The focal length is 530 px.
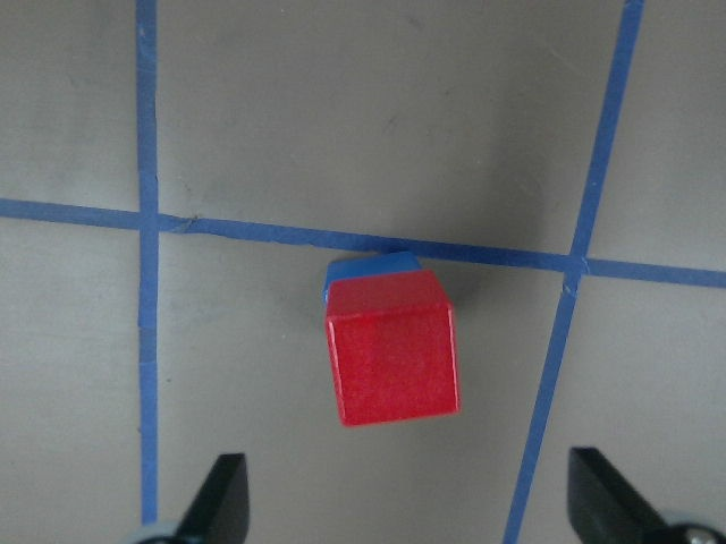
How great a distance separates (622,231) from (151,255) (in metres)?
0.261

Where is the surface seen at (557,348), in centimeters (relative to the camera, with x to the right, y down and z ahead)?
(11.4, 4.5, 31.3)

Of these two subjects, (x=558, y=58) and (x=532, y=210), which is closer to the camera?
(x=558, y=58)

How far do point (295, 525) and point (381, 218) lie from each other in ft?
0.688

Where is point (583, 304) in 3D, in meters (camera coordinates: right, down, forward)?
(0.126, 0.019, 0.306)

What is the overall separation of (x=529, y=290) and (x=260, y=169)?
16.4 cm

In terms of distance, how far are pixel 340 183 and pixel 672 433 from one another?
261 mm

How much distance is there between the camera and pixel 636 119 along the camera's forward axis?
27.7 cm

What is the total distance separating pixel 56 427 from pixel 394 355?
23.6 cm

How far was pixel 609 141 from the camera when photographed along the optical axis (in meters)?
0.279

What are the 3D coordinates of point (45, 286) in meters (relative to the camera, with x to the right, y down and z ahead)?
(-0.177, 0.008, 0.292)

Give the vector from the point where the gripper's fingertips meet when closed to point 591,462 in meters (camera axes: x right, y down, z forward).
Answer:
(0.045, -0.009, -0.027)

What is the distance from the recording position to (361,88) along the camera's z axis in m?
0.268

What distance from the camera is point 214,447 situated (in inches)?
12.79

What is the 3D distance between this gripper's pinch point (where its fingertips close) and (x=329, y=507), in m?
0.206

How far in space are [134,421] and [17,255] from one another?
11.6 centimetres

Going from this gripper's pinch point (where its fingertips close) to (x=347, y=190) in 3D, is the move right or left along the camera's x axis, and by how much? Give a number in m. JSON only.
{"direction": "left", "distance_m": 0.021}

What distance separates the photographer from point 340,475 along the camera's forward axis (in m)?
0.334

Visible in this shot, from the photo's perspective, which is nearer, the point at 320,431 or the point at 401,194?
the point at 401,194

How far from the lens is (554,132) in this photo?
277 mm

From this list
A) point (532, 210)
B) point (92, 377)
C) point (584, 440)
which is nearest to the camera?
point (532, 210)

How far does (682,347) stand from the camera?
31.6cm

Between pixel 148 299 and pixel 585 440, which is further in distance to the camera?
pixel 585 440

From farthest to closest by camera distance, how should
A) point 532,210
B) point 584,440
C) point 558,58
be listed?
point 584,440, point 532,210, point 558,58

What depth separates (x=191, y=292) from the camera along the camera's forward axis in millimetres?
296

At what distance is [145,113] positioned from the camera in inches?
10.56

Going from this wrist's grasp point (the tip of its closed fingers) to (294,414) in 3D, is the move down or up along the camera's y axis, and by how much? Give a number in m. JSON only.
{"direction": "down", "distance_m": 0.029}
